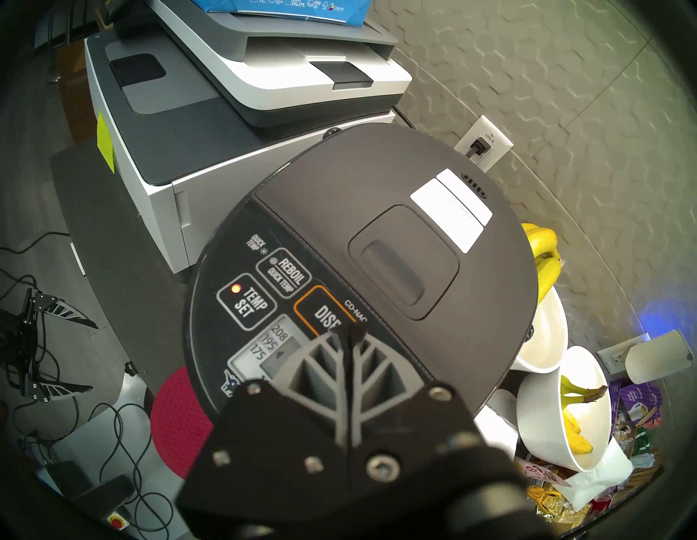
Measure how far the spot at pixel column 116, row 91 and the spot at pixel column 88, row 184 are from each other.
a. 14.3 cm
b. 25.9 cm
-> b
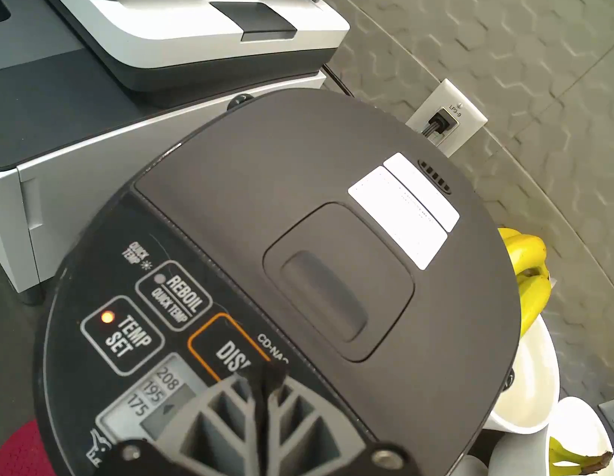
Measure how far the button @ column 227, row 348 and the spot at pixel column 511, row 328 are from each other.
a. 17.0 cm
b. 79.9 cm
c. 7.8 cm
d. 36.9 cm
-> a
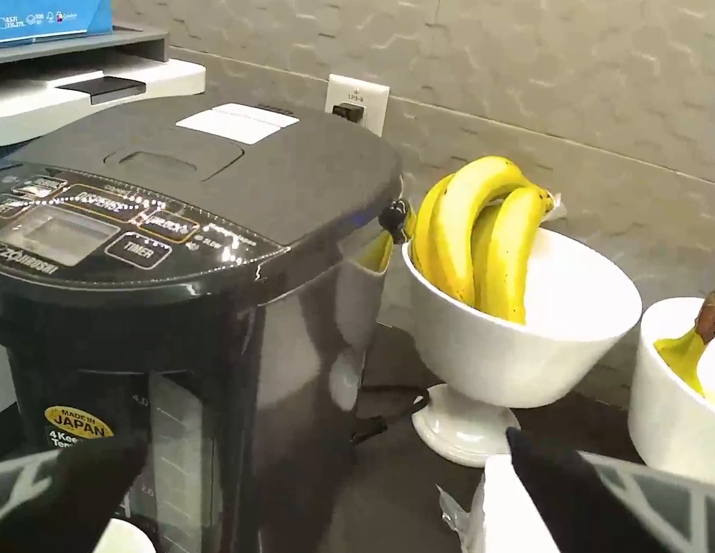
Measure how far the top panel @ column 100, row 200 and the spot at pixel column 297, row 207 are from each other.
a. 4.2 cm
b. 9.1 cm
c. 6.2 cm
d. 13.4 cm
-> b
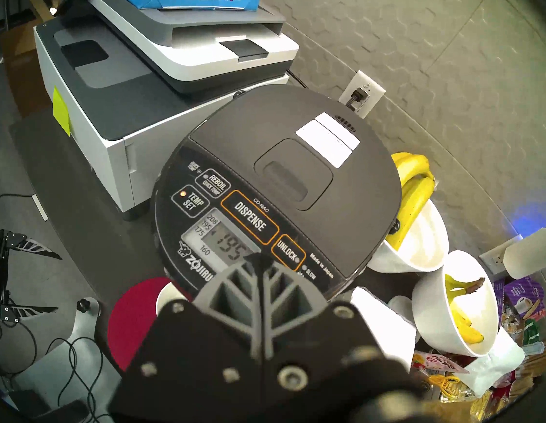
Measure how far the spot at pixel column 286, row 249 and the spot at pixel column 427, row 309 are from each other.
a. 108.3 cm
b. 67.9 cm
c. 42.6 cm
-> c
